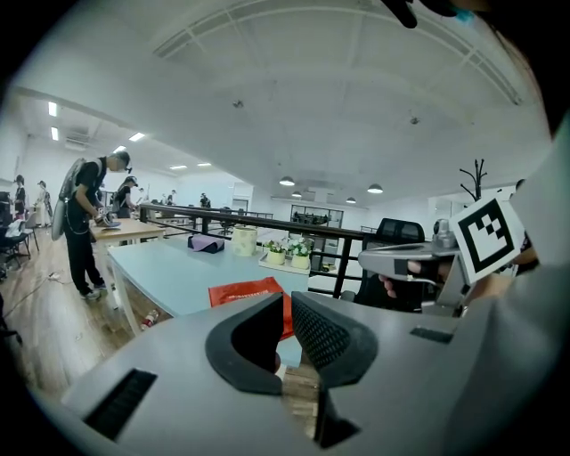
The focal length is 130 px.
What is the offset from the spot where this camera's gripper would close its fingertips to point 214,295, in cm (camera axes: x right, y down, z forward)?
(-26.6, 19.2, 30.5)

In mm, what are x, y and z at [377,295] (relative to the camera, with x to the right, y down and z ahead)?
(648, 494, 797)

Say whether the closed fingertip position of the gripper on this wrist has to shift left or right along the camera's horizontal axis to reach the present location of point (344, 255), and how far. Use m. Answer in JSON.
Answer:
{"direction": "right", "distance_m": 0.479}

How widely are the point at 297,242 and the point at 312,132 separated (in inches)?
135.60

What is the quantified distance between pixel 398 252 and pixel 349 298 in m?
0.698

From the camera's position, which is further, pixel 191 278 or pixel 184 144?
pixel 184 144

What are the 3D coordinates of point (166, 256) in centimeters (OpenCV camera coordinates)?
(-71.2, 17.6, 63.6)

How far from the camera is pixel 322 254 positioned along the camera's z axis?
43.57 inches

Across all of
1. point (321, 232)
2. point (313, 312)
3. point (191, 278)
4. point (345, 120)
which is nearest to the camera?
point (313, 312)

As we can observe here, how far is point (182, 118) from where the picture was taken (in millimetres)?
1627

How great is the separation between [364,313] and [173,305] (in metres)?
0.524

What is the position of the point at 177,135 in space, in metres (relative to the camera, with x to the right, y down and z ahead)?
(-1.971, -1.646, 1.758)

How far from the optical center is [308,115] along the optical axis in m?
2.514

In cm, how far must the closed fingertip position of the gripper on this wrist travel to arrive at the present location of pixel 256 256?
86.1

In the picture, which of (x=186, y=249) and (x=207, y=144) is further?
(x=207, y=144)

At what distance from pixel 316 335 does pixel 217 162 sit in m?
3.793

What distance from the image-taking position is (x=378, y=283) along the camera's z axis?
2.651 ft

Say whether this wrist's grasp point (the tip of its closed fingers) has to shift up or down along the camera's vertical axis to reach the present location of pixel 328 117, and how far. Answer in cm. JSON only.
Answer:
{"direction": "up", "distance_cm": 249.4}

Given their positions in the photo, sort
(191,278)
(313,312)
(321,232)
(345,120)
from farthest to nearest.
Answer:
(345,120), (321,232), (191,278), (313,312)

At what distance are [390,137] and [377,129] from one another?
1.369 feet

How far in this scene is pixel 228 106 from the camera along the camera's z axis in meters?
2.191

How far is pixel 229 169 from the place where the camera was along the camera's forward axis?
11.469 ft

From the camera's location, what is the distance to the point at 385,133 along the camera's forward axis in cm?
232.3

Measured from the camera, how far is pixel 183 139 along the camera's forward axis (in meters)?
1.908

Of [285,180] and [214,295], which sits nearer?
[214,295]

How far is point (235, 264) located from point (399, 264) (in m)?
0.777

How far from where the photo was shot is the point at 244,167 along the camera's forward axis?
4017 mm
